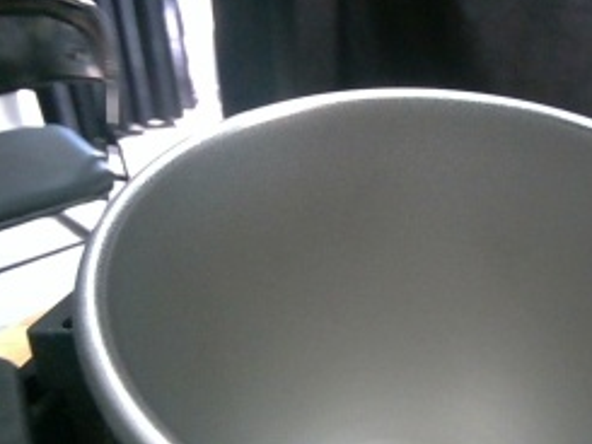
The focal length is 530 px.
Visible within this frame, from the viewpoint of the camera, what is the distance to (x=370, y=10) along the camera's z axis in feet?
4.459

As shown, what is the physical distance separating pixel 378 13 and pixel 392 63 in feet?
0.431

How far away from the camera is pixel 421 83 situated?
132.0cm

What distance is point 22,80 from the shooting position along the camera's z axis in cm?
93.1

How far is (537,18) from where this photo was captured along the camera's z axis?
103.3cm

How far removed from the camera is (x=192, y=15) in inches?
89.04

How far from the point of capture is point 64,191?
1.038 meters

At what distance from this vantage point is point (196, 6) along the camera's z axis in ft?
7.374

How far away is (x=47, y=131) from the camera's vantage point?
1.254 meters

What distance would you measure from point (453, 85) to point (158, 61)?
1.408 m

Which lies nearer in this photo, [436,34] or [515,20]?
[515,20]

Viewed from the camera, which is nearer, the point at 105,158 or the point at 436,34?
the point at 105,158

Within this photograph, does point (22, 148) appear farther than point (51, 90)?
No

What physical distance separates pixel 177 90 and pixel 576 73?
68.18 inches

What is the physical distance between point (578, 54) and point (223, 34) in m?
0.856

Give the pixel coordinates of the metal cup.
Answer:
[479,307]

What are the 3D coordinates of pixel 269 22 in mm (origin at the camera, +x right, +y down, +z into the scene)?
(-62, -504, 1361)

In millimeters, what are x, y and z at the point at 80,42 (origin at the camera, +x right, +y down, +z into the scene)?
(-346, -294, 925)
